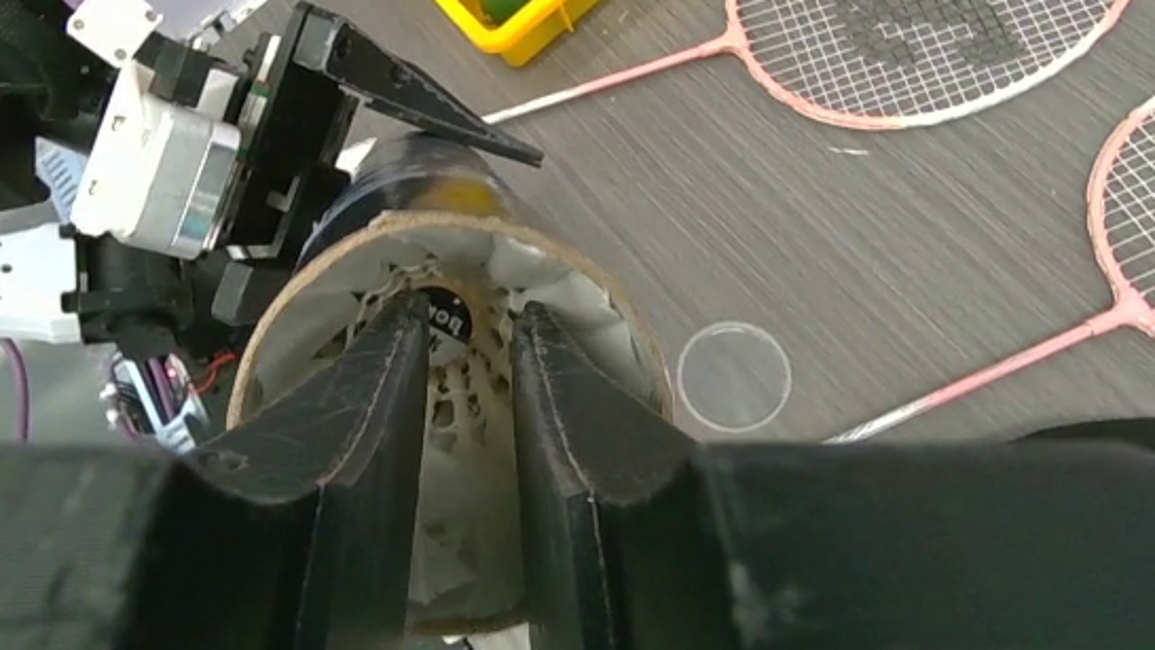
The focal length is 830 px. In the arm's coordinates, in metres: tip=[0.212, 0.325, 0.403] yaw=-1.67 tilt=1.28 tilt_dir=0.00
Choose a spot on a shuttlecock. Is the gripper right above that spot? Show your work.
Shuttlecock: at (500, 278)
Going straight down, the gripper lands at: (686, 487)
Gap right in the image ~ 0.007 m (measured in the arm's xy plane; from this camera angle, the point appears left of the landing spot)
Gap up in the image ~ 0.007 m
Image right, in the arm's axes = (cos(yaw), sin(yaw)) = (cos(-1.67), sin(-1.67)) = (-0.099, -0.995)
Image up, in the arm's axes = (-sin(yaw), cos(yaw)) = (0.995, -0.099)
Move = gap right * image right + gap up * image up = 0.007 * (-0.099, -0.995) + 0.007 * (0.995, -0.099) = (0.006, -0.008) m
New position = tip + move = (0.212, 0.325) + (0.006, -0.008) = (0.218, 0.317) m
Distance to move = sqrt(0.006**2 + (-0.008)**2) = 0.010 m
Lined up (within 0.02 m)? 0.010 < 0.02, so yes
